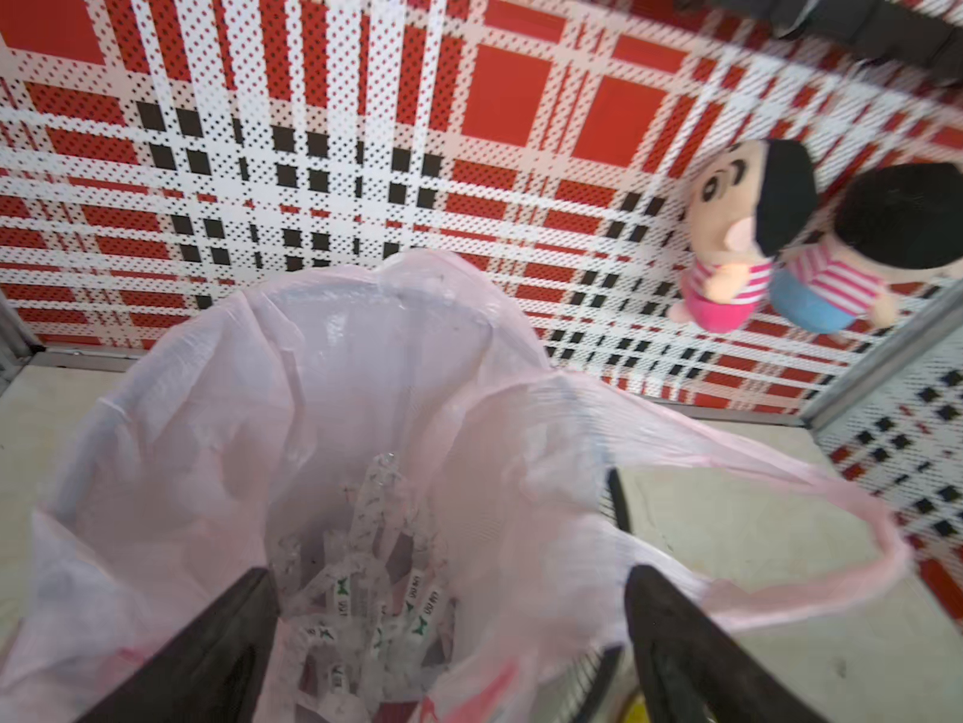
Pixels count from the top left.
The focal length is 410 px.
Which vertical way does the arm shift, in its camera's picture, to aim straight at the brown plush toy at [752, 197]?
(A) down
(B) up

(B) up

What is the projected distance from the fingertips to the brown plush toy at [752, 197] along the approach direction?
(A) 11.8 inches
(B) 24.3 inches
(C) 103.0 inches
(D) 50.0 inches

(A) 11.8 inches

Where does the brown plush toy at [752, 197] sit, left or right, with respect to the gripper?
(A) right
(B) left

(A) right

